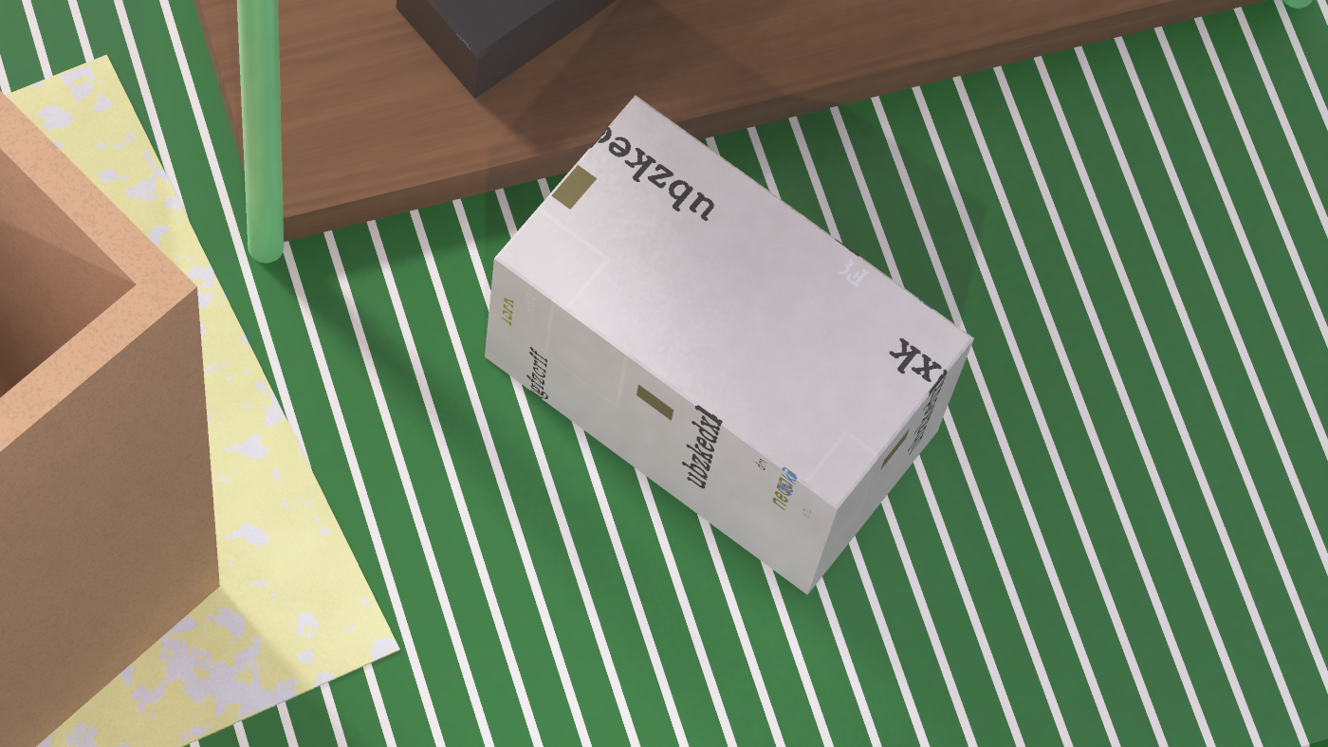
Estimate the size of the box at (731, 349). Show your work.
Real size ≈ 13.4 cm
Edge pixels: (539, 207), (902, 475)
Size in the image = √((902 − 539)² + (475 − 207)²) = 451 px
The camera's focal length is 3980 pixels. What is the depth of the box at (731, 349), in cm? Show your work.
Distance = focal length × real size ÷ size in the image = 3980 × 13.4 ÷ 451 = 118.3 cm
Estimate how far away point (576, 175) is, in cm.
112.5
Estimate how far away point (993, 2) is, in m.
1.221
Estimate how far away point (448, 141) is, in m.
1.189
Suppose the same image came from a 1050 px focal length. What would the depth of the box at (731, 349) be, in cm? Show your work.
Distance = focal length × real size ÷ size in the image = 1050 × 13.4 ÷ 451 = 31.2 cm
